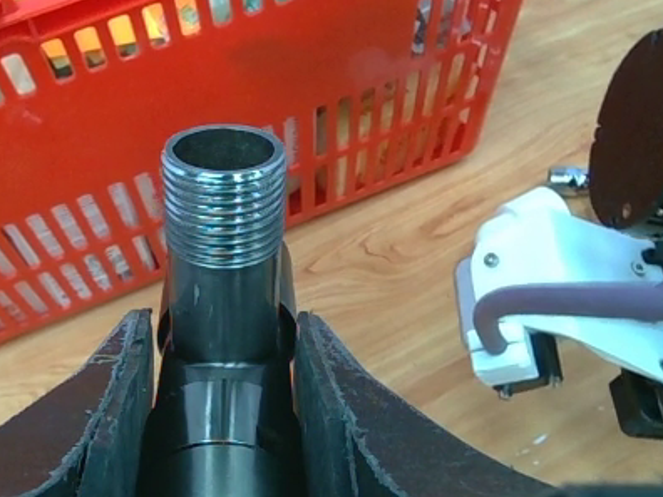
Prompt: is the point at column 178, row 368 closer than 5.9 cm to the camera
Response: No.

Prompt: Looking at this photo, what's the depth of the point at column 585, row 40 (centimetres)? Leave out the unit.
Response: 60.2

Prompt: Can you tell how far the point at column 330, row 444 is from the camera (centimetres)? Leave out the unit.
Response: 9.8

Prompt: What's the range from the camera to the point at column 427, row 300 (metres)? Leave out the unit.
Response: 0.456

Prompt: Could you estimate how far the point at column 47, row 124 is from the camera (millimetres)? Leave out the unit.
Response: 328

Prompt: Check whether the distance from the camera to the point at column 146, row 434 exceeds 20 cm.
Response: No.

